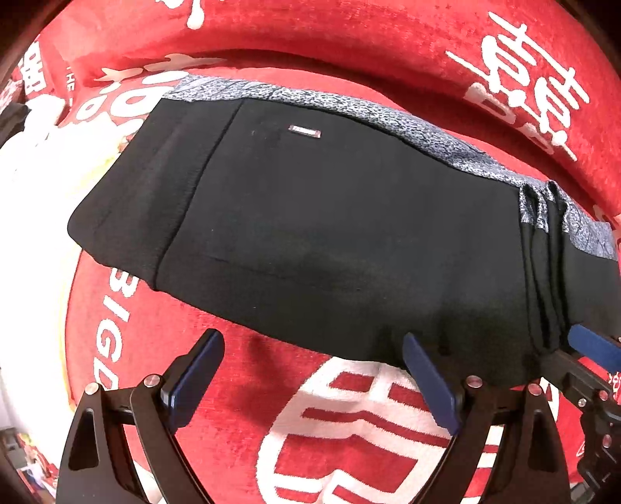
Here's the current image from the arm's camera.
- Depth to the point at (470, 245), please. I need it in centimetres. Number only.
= 15.5
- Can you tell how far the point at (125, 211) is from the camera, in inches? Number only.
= 5.1
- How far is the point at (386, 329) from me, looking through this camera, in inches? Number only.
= 5.6
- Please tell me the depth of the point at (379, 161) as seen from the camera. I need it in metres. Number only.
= 0.159
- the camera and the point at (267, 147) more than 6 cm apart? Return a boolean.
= true
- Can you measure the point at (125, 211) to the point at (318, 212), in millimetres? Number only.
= 136
